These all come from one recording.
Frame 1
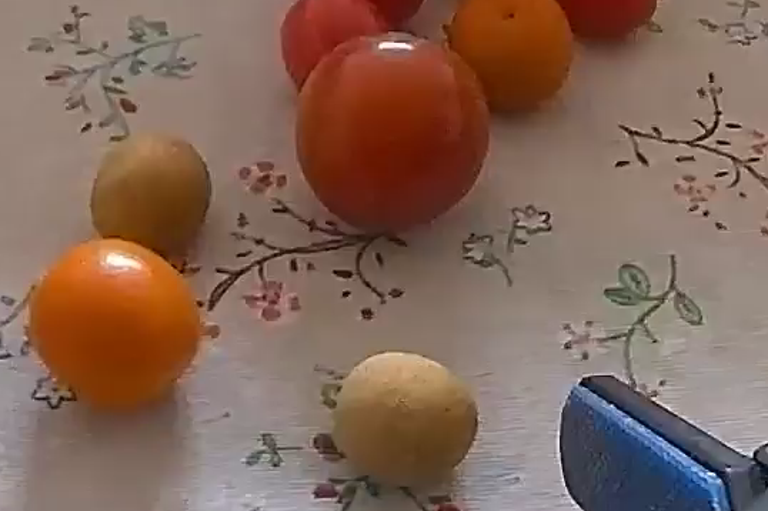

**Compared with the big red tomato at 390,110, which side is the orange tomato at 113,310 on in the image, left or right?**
left

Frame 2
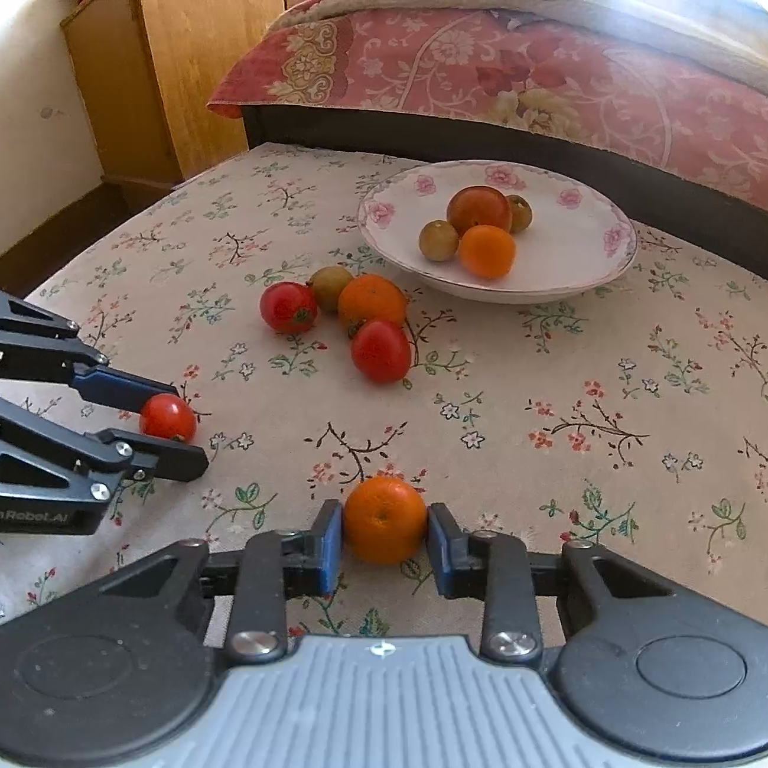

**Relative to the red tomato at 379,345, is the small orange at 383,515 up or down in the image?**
down

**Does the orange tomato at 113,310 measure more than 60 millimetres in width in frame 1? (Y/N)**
N

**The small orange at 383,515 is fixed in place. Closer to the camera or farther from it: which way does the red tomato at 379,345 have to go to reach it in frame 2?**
closer

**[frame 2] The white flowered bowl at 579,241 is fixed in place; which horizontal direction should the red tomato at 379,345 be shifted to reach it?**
right

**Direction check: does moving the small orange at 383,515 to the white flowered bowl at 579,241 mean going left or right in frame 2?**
right

